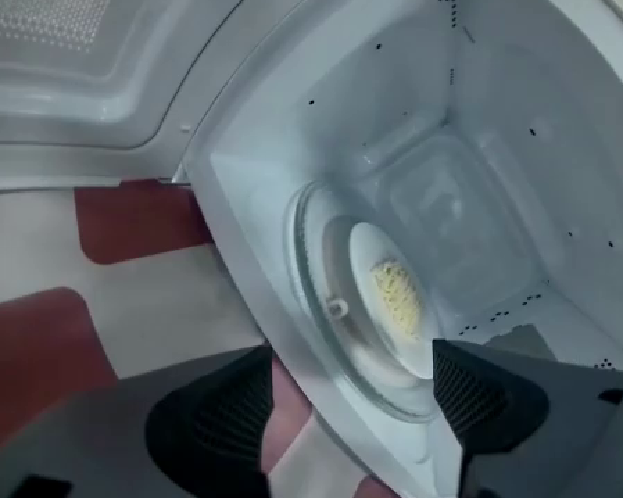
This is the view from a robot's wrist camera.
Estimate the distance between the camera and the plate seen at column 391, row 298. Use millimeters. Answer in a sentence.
The camera is separated from the plate seen at column 391, row 298 by 163 millimeters.
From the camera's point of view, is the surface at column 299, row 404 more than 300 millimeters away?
no
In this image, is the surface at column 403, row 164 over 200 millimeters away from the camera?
yes
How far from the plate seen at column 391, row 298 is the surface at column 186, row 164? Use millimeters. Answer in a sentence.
Going straight from the surface at column 186, row 164 to the plate seen at column 391, row 298 covers 177 millimeters.
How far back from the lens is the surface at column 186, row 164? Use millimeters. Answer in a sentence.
The surface at column 186, row 164 appears at a camera distance of 119 millimeters.
